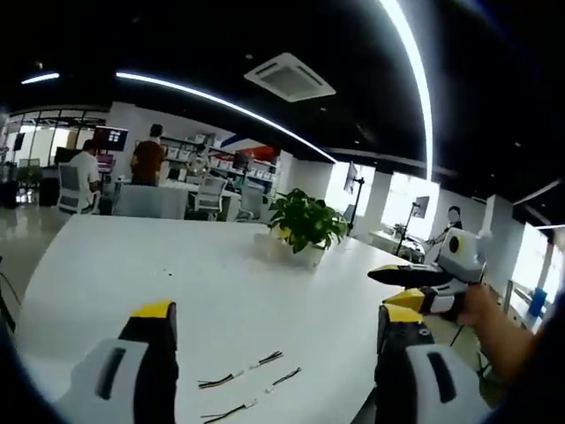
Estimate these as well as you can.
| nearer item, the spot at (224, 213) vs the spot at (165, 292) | the spot at (165, 292) |
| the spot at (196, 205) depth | 269 cm |
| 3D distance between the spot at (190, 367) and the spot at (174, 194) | 110 cm |
